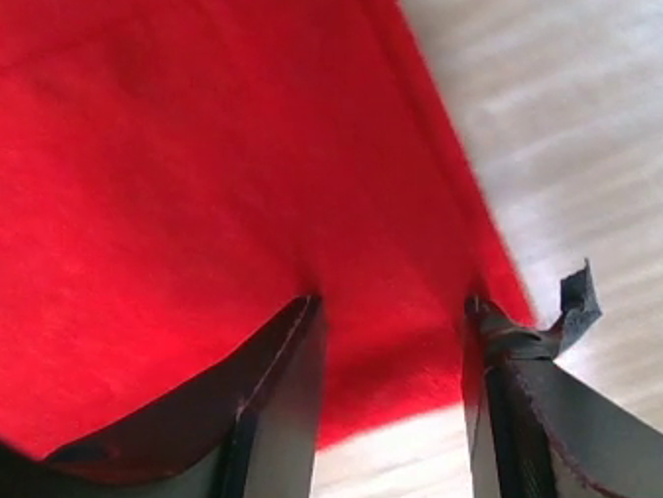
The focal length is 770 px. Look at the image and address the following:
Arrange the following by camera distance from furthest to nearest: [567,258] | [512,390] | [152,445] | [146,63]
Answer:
[567,258] > [146,63] > [512,390] > [152,445]

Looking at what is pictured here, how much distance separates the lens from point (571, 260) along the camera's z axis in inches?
5.82

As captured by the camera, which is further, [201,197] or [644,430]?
[201,197]

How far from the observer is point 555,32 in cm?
11.6

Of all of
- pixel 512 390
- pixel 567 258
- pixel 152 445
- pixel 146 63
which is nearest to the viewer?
pixel 152 445

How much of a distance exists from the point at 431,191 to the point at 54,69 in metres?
0.06

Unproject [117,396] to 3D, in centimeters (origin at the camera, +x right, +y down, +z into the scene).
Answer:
(-4.6, 3.2, 17.3)

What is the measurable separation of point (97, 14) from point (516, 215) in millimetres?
78

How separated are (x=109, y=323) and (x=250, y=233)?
0.04 metres

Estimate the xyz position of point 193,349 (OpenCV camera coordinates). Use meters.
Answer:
(-0.028, 0.021, 0.163)

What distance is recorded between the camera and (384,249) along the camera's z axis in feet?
0.47

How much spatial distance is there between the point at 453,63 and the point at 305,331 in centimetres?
4.8

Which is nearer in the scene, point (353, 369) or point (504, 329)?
point (504, 329)

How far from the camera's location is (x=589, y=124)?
0.13 meters

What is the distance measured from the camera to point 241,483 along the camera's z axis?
0.08m

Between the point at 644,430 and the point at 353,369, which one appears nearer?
the point at 644,430

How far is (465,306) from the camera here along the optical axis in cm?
15.0

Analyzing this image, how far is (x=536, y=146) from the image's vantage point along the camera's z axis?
0.426ft

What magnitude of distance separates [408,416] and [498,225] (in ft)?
0.19

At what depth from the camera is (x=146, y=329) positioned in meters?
0.16

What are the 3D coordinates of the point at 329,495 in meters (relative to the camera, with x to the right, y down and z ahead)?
(0.000, 0.064, 0.204)

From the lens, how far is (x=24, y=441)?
18.3 cm

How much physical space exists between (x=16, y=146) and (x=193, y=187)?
0.03 meters
